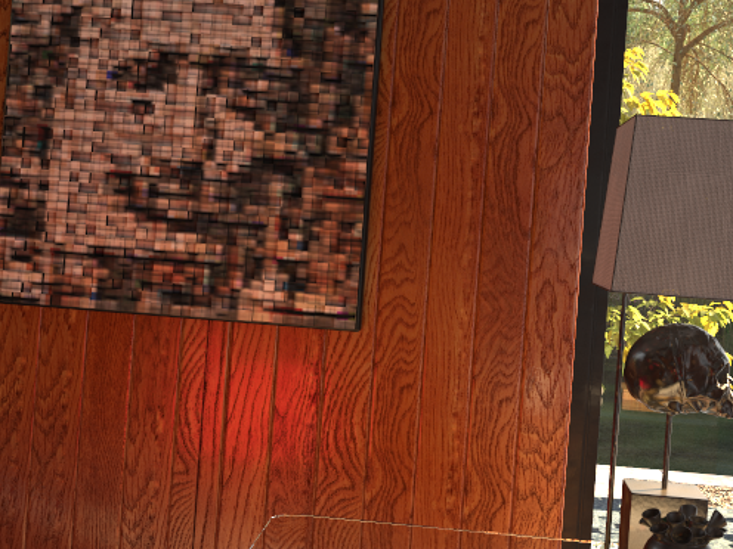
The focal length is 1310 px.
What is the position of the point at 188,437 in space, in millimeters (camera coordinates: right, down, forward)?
(-437, 399, 3227)

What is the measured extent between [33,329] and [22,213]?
0.97 ft

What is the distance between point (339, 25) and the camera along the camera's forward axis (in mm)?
3089

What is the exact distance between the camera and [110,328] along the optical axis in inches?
127

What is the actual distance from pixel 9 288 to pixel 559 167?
4.47 ft

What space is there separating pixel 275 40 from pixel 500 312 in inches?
33.3

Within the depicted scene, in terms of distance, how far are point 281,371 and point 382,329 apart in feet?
0.87

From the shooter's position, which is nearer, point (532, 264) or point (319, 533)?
point (319, 533)

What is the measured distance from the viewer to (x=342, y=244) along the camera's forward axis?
123 inches

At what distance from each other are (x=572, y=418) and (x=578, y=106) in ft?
2.47

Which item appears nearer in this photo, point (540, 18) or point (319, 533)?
point (319, 533)

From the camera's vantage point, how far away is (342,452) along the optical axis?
320cm

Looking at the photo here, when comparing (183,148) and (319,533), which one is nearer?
(319,533)

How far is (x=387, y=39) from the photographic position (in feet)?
10.3

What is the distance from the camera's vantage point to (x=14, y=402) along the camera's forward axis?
3261 mm

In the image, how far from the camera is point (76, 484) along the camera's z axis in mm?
3257

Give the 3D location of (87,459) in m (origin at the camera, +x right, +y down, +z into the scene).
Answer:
(-0.69, 0.46, 3.25)

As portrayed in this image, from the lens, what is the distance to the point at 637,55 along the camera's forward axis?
3187 millimetres

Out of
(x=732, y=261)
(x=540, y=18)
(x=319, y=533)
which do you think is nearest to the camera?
(x=732, y=261)

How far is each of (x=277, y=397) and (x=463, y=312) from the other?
50 cm

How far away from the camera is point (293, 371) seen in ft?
10.5

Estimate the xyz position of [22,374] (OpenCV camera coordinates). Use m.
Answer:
(-0.85, 0.25, 3.26)

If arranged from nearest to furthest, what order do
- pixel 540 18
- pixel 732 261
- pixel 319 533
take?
1. pixel 732 261
2. pixel 319 533
3. pixel 540 18
